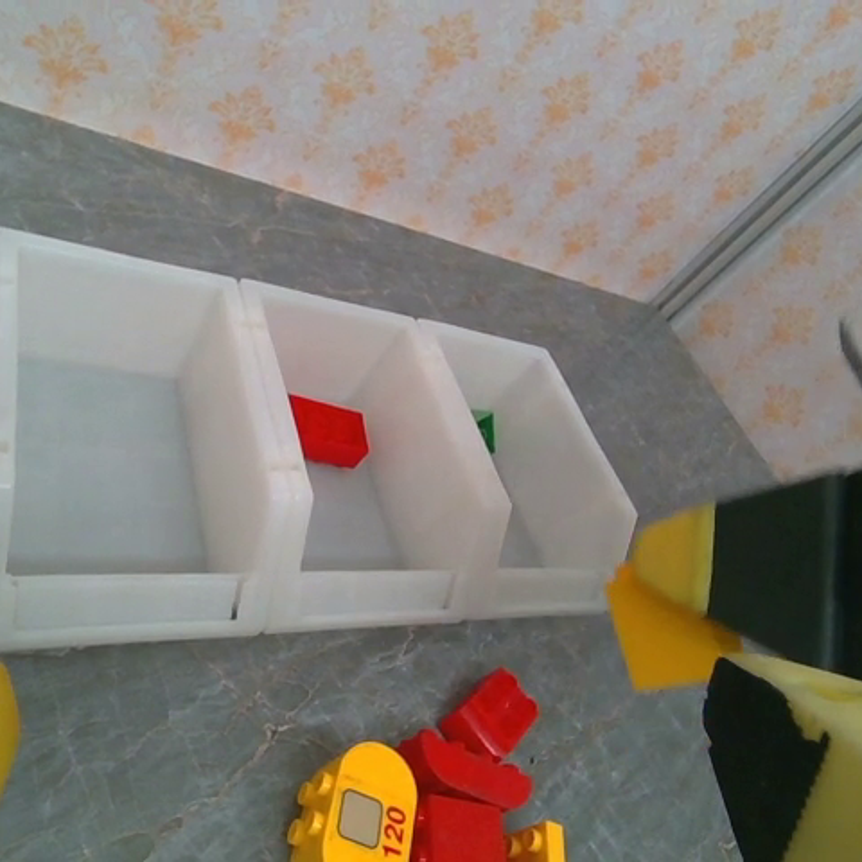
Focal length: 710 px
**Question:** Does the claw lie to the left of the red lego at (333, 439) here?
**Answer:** no

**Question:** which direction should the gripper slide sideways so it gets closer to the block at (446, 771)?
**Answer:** right

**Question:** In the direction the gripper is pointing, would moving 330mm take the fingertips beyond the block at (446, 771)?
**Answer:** yes

